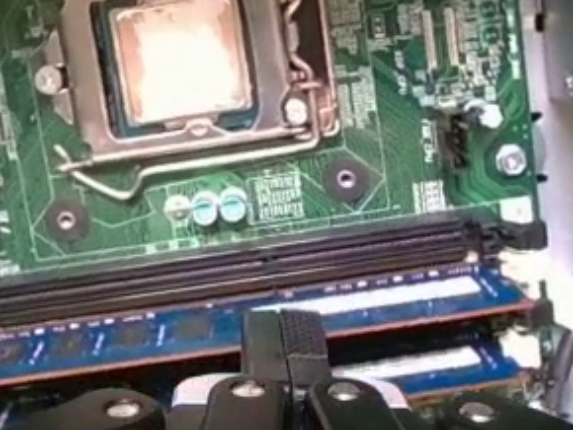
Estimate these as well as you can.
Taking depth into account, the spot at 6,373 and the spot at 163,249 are 0.05 m apart.
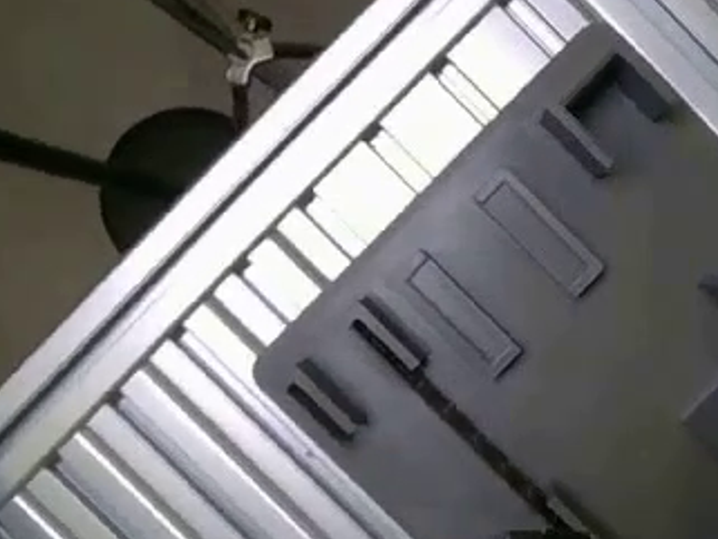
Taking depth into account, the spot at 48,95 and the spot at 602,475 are 1.04 m apart.
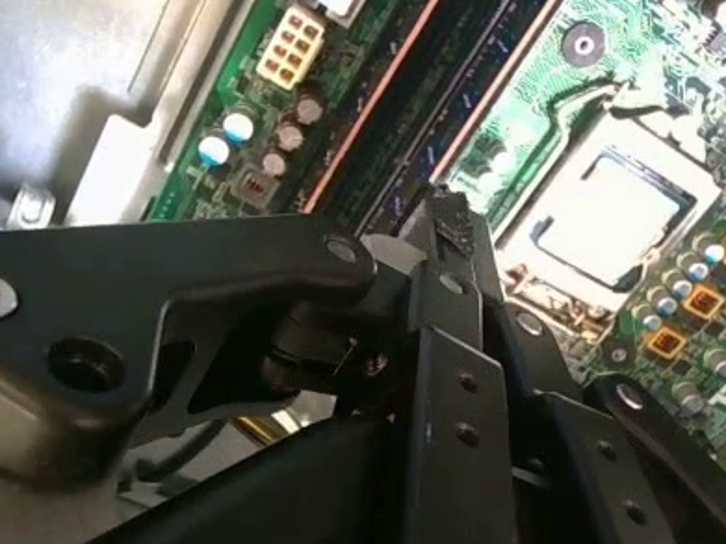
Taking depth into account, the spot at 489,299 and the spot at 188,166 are 0.12 m apart.
